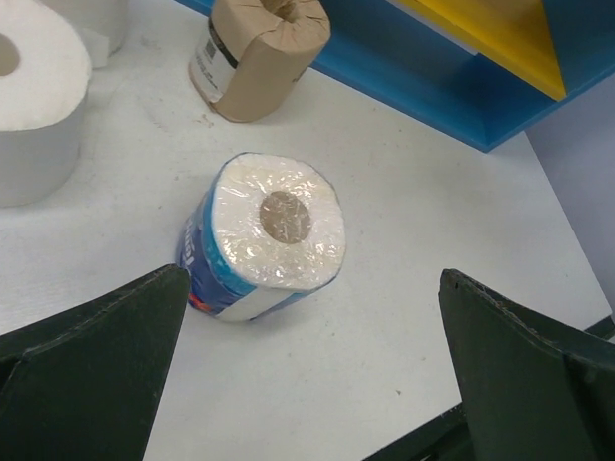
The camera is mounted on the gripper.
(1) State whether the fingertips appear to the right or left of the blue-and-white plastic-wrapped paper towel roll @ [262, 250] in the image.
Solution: right
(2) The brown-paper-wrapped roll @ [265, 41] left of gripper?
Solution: yes
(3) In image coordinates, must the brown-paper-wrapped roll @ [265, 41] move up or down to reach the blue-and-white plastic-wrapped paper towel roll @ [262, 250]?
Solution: down
